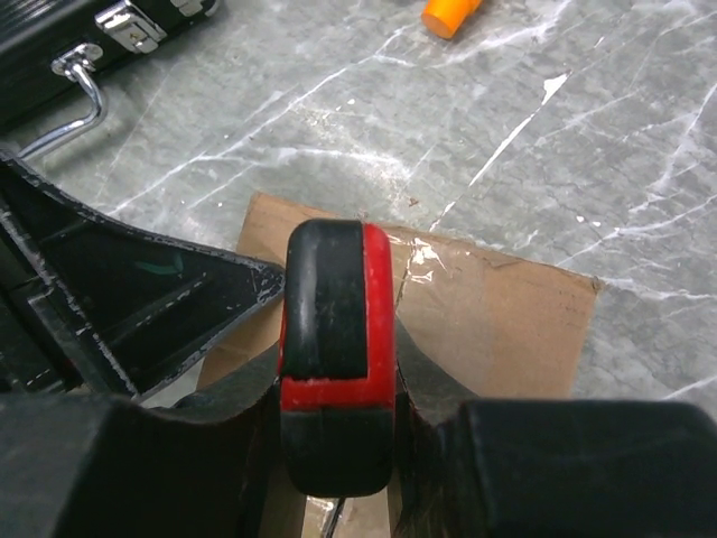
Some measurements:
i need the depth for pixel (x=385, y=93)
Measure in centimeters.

31 cm

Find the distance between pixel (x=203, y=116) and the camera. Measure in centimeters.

32 cm

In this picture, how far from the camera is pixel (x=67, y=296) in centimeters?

14 cm

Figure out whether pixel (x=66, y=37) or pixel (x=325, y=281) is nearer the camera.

pixel (x=325, y=281)

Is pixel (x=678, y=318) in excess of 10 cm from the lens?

yes

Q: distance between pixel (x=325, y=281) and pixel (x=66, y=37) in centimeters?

32 cm

